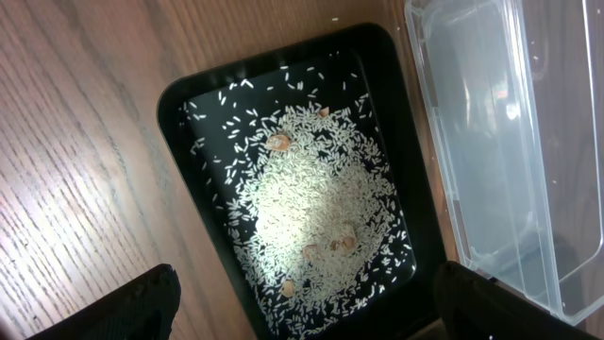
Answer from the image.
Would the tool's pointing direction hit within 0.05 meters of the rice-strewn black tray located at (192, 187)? No.
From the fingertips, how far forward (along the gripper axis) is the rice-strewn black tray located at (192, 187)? ~14.0 centimeters.
